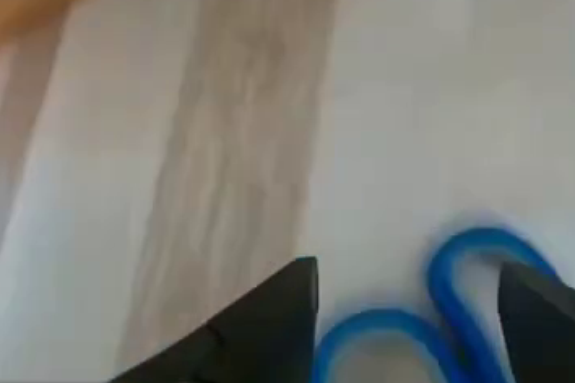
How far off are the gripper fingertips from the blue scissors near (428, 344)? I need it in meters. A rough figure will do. 0.04 m in a straight line.
